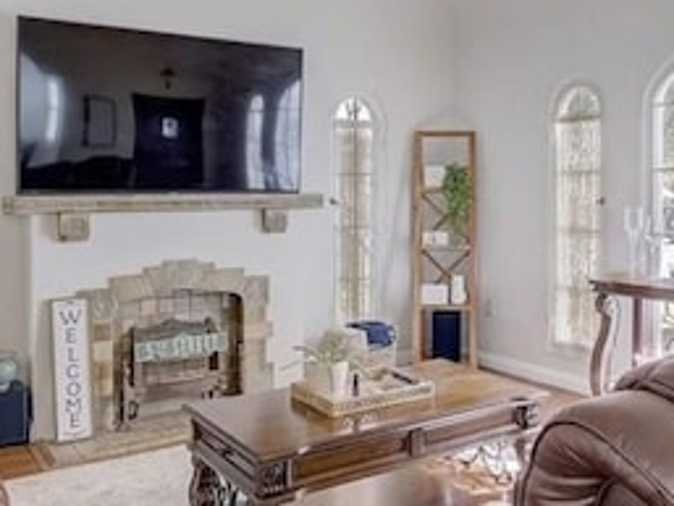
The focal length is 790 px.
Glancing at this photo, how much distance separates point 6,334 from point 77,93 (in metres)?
1.40

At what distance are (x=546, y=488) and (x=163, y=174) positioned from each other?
13.4 ft

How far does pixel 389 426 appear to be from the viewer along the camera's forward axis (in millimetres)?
2969

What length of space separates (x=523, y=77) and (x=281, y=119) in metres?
1.76

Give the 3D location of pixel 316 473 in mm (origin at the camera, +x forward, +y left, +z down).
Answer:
(2843, 56, 752)

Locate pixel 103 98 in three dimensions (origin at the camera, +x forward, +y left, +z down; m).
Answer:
(4.73, 1.33, -0.91)

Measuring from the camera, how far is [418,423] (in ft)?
9.92

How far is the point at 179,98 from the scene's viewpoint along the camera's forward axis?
195 inches

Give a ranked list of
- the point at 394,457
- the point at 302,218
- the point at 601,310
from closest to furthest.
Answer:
the point at 394,457, the point at 601,310, the point at 302,218

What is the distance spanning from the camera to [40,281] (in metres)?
4.62

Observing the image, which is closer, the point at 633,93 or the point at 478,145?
the point at 633,93

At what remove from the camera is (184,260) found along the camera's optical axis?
5.00 metres

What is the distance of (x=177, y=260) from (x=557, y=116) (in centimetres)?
270

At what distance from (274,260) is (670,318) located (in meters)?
2.53

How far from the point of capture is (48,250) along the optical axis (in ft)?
15.2

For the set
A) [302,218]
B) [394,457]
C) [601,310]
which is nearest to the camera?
[394,457]

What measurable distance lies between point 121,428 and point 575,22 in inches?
150

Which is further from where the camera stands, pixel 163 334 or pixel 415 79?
pixel 415 79

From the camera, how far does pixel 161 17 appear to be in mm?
4997

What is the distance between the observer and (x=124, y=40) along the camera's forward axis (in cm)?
475

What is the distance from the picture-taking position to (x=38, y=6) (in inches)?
183

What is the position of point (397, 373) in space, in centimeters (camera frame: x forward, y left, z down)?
(354, -28, 52)

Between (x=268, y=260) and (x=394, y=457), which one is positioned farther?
(x=268, y=260)
